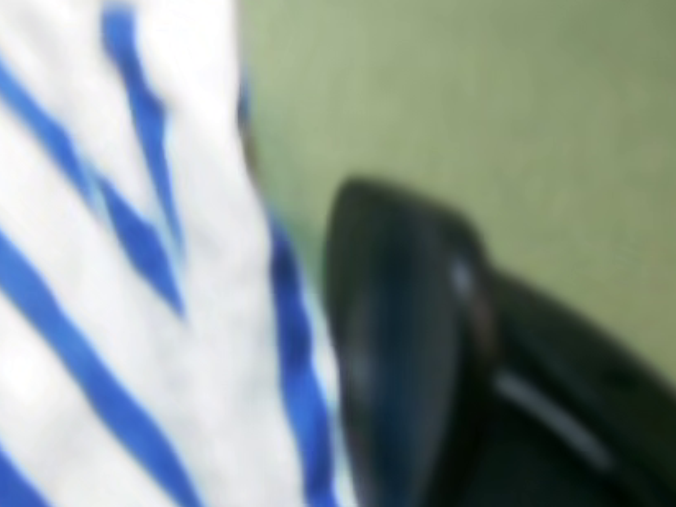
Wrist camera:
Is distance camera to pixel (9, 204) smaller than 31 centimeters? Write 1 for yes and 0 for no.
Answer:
1
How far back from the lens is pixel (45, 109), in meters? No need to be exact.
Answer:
0.13 meters.
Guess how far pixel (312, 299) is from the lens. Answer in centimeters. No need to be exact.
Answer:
13 centimeters.
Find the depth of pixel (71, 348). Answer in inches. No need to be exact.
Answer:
5 inches.
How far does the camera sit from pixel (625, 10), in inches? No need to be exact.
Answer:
6 inches.
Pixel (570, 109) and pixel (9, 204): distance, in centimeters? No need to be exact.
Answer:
9 centimeters.
